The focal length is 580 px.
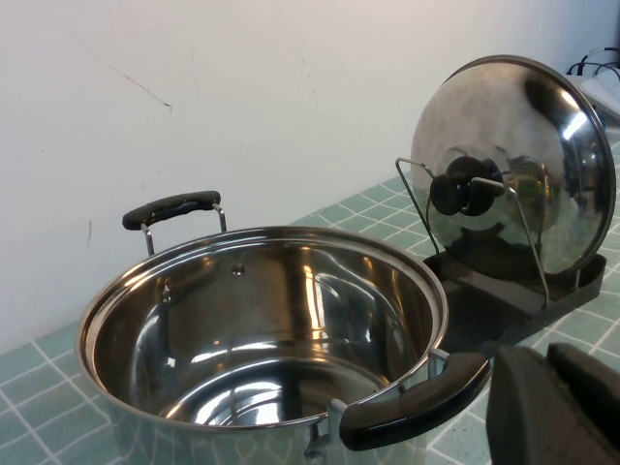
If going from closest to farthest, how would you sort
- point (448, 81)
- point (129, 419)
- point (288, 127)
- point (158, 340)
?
1. point (129, 419)
2. point (158, 340)
3. point (448, 81)
4. point (288, 127)

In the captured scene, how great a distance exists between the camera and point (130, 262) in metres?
0.658

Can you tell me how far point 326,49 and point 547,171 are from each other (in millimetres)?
368

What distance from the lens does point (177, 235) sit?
0.685 meters

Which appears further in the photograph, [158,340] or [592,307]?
[592,307]

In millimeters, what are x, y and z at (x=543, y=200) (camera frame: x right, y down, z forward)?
(204, -35, 506)

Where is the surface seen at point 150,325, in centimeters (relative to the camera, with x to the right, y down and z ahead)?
(-11.6, 6.3, 43.8)

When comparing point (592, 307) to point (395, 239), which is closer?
point (592, 307)

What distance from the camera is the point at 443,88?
1.899ft

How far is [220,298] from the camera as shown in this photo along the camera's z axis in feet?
1.569

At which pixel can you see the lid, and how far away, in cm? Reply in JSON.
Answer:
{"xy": [542, 165], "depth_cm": 49.8}

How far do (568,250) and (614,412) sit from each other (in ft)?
1.552

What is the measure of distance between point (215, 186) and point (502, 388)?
62.8cm

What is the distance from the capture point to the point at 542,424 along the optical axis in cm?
8.1

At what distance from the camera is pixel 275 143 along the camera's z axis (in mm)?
753

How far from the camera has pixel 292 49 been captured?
718mm

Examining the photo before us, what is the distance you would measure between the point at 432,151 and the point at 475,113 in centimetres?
6.0

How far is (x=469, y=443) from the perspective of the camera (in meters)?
0.444
